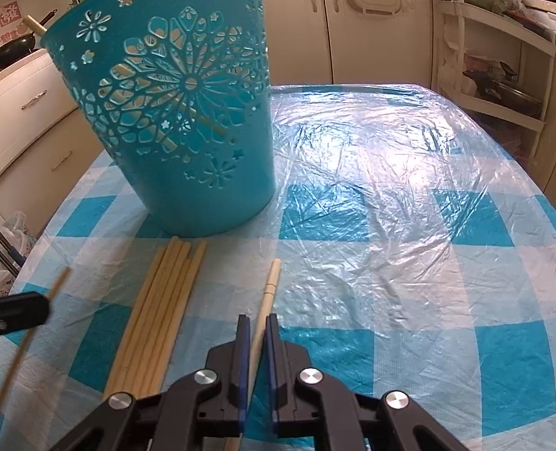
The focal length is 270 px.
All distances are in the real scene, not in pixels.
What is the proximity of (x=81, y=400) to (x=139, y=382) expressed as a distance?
4.4 centimetres

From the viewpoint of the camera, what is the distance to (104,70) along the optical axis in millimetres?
89

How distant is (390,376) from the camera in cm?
10.0

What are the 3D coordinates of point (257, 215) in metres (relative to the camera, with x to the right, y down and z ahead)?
(-0.014, -0.007, 0.186)

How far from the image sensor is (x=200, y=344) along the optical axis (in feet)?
0.41

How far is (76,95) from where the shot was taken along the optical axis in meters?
0.10

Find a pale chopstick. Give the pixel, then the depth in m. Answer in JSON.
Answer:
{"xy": [268, 288], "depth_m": 0.142}

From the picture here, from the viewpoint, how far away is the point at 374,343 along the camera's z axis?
4.45 inches

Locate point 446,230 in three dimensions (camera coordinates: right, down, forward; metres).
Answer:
(0.111, 0.000, 0.156)

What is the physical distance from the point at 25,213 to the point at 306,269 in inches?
48.44

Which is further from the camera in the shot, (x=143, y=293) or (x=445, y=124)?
(x=445, y=124)

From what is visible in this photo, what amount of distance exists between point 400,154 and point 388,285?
0.14m

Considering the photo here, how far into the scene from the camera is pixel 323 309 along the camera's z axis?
5.14 inches

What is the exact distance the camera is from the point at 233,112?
13.1 cm

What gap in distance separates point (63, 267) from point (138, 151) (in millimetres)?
139

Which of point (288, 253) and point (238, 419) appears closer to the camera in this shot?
point (238, 419)

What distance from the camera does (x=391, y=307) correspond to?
12.5 cm

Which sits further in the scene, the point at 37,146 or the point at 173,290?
the point at 37,146
